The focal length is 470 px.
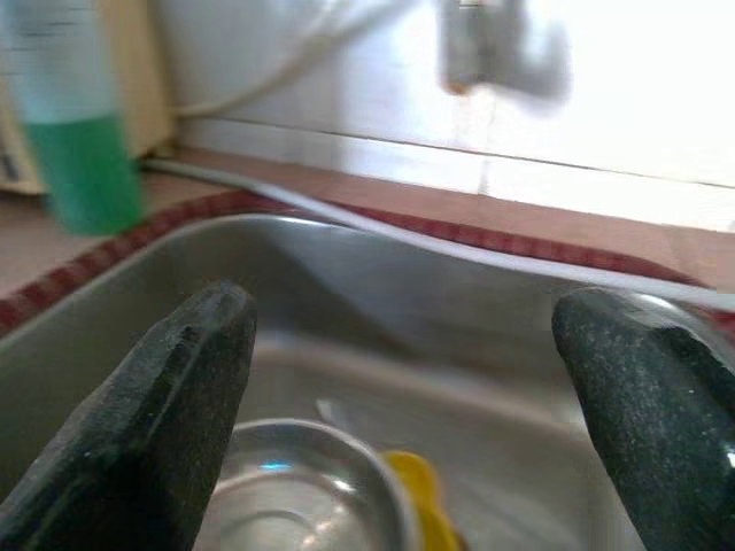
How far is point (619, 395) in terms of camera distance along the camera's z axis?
7.6cm

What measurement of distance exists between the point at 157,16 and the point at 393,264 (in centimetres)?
32.6

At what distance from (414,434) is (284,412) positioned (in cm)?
11.3

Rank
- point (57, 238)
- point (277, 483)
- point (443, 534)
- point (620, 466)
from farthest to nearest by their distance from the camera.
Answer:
point (57, 238) > point (277, 483) > point (443, 534) > point (620, 466)

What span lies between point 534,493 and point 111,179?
38.8 cm

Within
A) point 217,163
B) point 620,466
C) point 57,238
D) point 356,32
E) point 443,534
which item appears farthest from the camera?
point 217,163

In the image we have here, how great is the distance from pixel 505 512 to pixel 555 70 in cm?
33.4

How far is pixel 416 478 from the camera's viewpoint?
293mm

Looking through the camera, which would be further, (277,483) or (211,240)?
(211,240)

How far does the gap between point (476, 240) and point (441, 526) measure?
0.198 metres

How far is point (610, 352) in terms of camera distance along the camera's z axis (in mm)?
79

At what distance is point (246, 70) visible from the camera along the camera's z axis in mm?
435

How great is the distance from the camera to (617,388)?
0.076 m

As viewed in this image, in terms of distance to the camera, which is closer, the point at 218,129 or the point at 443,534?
the point at 443,534

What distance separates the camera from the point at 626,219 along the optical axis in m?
0.384

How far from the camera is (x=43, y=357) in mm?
286

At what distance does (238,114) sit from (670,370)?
1.520 feet

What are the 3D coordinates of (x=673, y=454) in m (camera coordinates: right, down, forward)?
(0.043, 0.026, 0.064)

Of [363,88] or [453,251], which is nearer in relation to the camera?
[453,251]

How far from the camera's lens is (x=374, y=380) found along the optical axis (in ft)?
1.397

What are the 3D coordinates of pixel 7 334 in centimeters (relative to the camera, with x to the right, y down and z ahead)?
(-20.8, 3.8, 26.6)

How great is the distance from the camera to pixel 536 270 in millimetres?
327

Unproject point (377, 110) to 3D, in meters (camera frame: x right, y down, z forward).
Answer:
(0.010, -0.142, 0.414)
